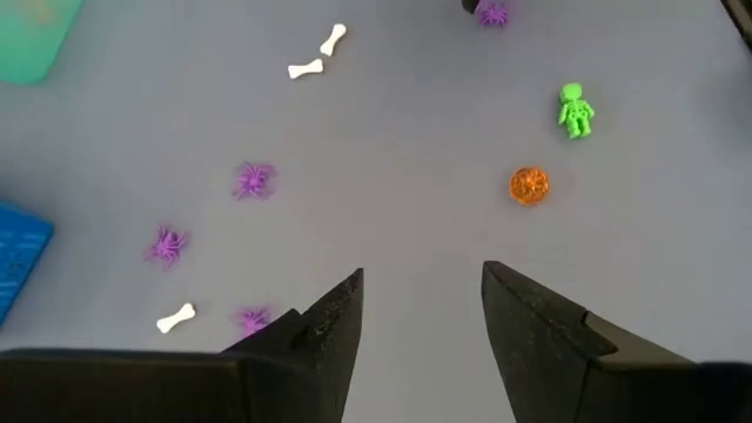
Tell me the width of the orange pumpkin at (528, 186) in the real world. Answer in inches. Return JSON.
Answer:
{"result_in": 0.9}
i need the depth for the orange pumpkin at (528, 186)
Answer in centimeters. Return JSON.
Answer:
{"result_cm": 23.1}
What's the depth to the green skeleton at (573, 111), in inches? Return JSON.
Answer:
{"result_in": 9.3}
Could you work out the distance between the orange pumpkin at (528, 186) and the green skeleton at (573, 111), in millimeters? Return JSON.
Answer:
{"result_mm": 57}
